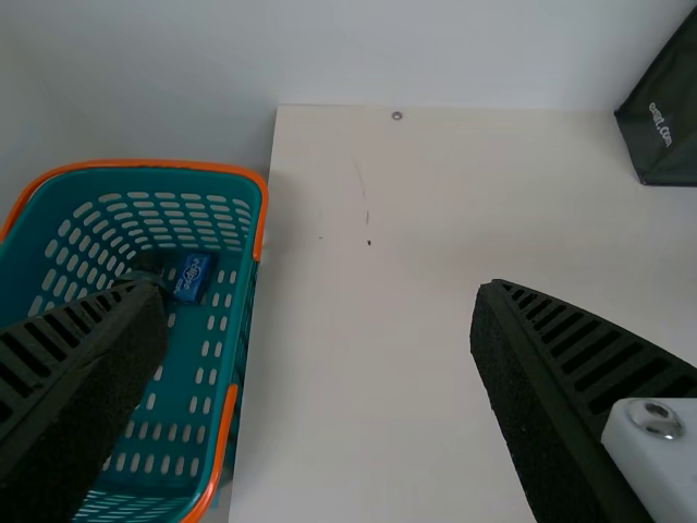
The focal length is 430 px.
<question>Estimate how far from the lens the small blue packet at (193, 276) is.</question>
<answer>~59.8 centimetres</answer>
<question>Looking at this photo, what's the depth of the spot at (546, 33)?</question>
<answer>~49.9 centimetres</answer>
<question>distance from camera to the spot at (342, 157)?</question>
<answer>~56.5 centimetres</answer>
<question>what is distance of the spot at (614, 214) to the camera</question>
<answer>~52.5 centimetres</answer>
